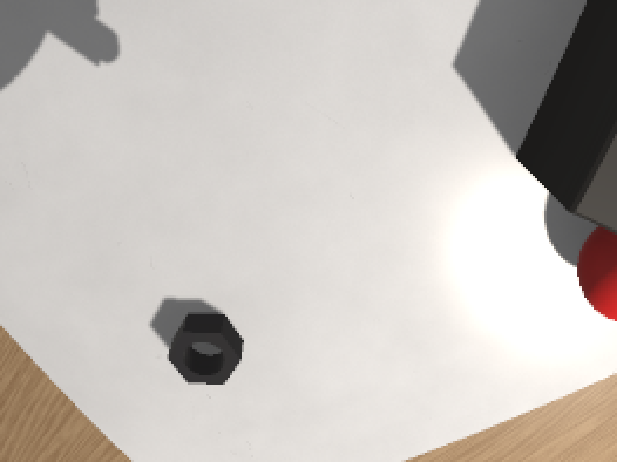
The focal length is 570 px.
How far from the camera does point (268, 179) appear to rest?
0.201m

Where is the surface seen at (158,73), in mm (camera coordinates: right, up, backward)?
(-49, 54, -184)

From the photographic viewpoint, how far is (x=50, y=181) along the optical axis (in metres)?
0.199

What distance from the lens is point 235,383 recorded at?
24.1cm

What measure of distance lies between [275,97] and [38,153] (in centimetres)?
8.8

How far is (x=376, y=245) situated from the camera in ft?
0.698

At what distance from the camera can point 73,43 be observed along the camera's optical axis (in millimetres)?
178

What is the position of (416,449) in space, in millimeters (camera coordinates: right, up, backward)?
(53, -104, -260)

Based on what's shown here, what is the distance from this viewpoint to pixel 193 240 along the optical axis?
8.30 inches

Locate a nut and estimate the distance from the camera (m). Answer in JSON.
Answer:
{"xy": [200, 362], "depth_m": 0.228}

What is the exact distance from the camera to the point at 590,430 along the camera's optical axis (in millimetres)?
262

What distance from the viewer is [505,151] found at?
0.645 feet
